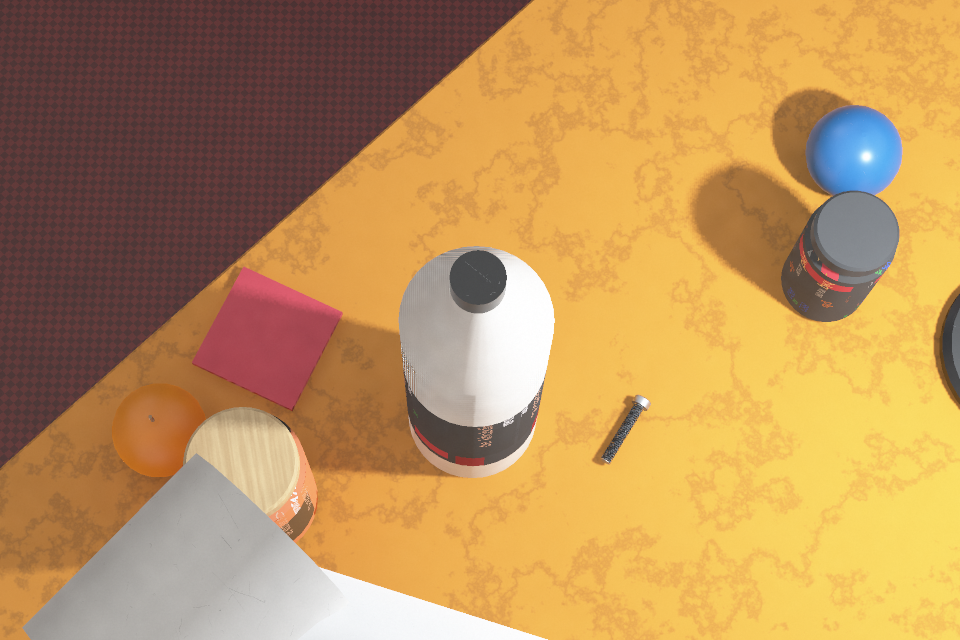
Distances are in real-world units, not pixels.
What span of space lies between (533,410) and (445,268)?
16.8 cm

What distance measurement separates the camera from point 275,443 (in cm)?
109.5

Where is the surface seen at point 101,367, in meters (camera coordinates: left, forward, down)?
(0.465, 2.194, 0.058)

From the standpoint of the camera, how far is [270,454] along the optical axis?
109.3cm

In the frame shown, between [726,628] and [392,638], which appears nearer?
[392,638]

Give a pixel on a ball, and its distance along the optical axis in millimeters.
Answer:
(854, 151), 1221 millimeters

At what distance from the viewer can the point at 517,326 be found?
0.972 m

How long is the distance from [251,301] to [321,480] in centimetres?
13.6

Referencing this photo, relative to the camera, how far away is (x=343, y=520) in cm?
120.9

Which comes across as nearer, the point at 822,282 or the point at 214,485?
the point at 214,485

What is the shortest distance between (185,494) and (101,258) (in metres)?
1.582

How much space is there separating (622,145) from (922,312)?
0.243m

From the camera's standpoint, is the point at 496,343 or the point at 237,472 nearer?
the point at 496,343

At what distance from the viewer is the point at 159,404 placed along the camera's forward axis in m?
1.172

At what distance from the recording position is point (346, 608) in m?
0.722

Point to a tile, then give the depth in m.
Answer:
(267, 338), 1.239 m

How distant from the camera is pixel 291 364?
1234 mm

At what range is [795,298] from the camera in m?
1.234

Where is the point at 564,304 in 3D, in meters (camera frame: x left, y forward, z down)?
(-0.059, 1.254, -0.011)
